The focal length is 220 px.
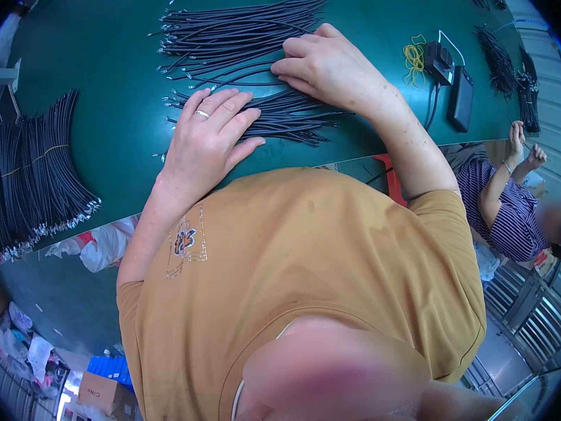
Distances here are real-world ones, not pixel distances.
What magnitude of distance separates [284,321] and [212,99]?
0.242 meters

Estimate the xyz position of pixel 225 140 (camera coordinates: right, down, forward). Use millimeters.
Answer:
(-61, -78, 225)

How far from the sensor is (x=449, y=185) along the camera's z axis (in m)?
0.256

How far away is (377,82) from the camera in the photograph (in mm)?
198

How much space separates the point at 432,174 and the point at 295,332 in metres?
0.278

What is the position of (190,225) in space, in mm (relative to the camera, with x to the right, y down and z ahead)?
(-97, 16, 218)

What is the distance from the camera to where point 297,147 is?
1.010 ft

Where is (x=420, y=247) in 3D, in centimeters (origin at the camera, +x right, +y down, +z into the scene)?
(14.4, 3.7, 18.5)

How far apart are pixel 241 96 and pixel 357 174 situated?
1073mm

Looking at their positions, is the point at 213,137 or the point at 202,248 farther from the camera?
the point at 213,137

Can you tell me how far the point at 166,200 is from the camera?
0.803 ft

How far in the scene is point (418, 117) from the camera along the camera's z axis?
12.71 inches

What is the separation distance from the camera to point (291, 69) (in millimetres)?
211

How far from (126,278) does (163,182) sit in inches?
6.85

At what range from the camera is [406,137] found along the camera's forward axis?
8.98 inches

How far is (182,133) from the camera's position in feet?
0.724

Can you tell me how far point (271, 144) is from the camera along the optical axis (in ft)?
0.982

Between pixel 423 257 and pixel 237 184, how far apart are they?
230mm

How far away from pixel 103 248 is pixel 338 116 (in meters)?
0.717
